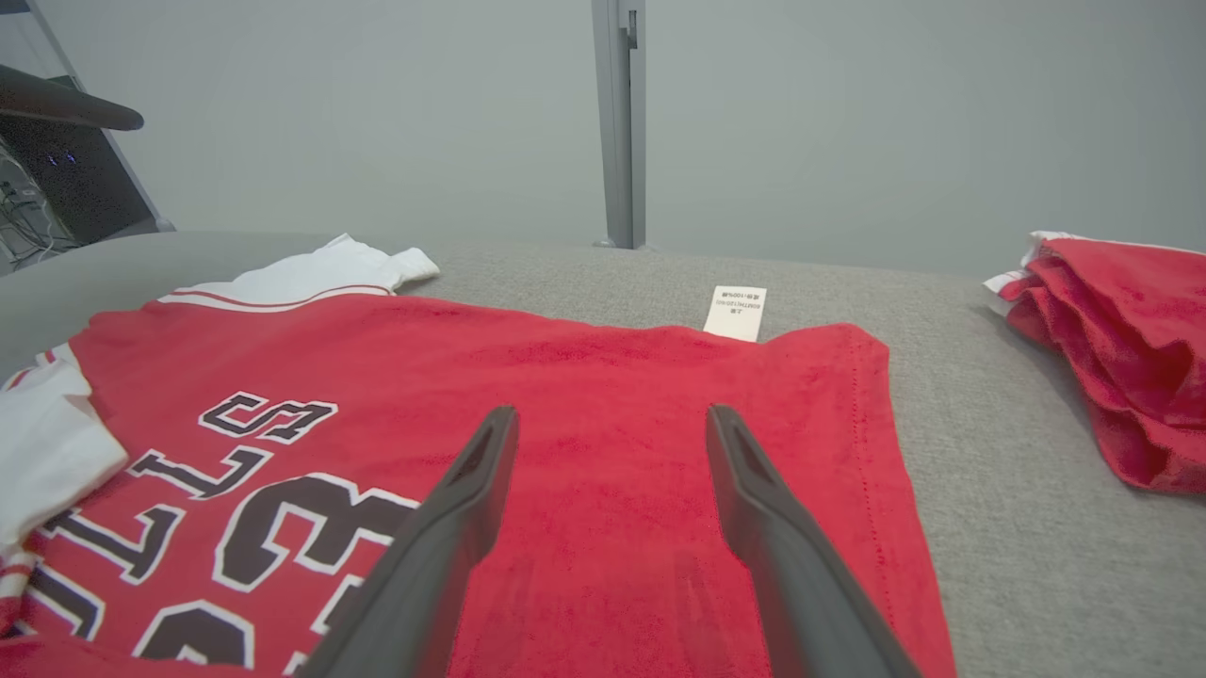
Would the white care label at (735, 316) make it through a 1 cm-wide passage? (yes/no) No.
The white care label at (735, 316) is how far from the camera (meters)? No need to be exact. That's 0.22 m.
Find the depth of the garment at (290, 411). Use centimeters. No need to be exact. 19 cm or so.
